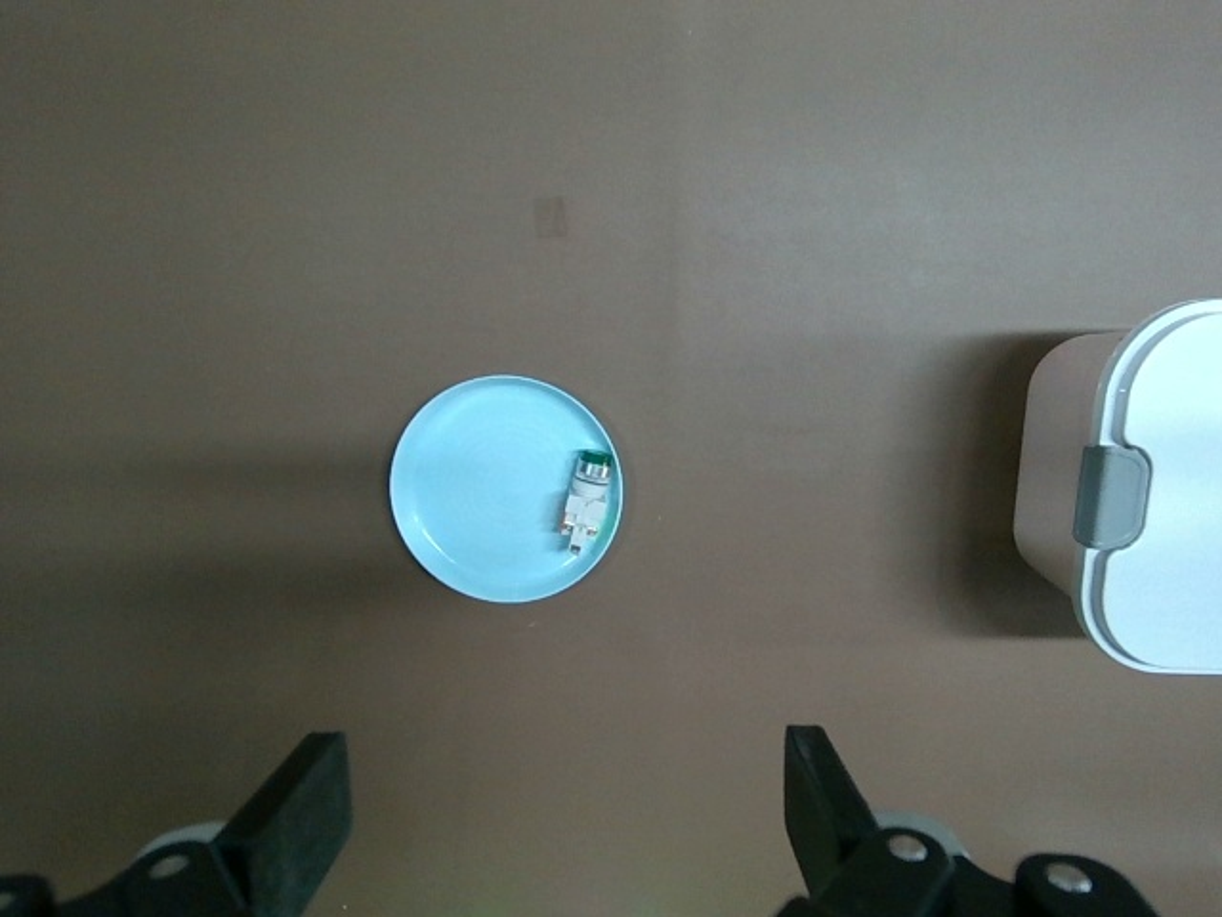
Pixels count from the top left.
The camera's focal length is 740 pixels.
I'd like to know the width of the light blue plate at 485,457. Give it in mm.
185 millimetres

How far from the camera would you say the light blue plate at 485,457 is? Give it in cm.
59.8 centimetres

